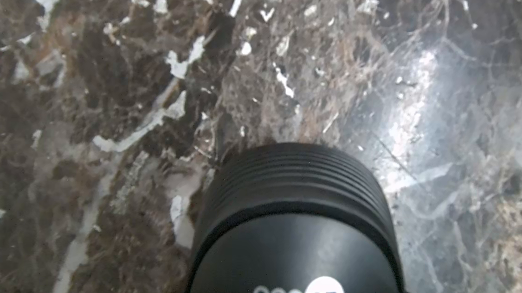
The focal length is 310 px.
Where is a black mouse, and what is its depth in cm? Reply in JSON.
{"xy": [292, 230], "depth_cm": 7.1}
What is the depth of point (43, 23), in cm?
10.0
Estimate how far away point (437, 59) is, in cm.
10.4
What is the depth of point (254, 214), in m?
0.07
